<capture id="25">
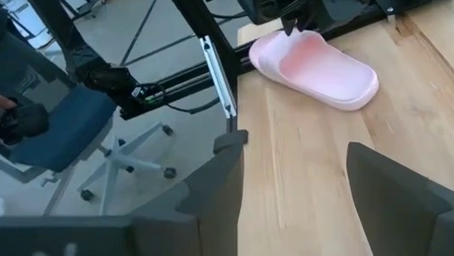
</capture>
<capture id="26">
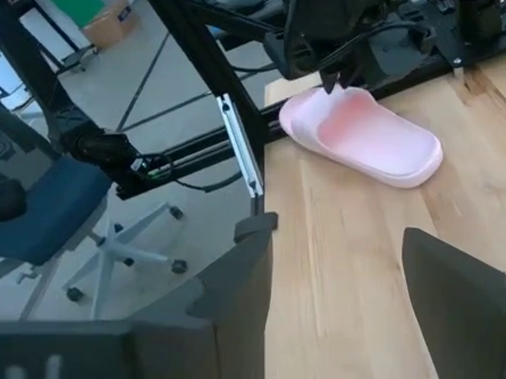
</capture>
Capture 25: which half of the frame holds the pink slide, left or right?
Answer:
right
